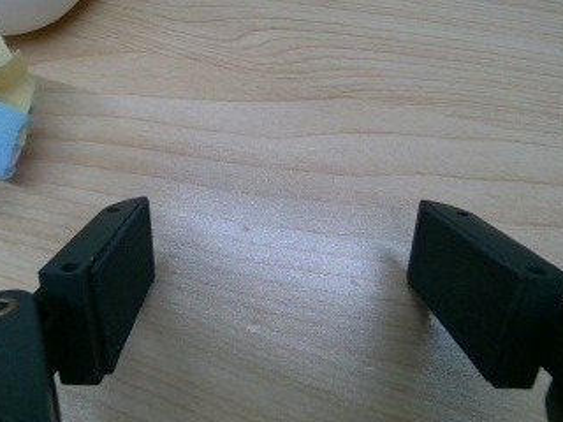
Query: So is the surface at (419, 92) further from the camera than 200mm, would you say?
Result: no
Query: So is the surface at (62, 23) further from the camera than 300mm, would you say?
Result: no
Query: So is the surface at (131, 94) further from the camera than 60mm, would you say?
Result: yes
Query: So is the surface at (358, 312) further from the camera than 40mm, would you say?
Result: yes
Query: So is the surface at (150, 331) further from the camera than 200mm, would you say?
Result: no
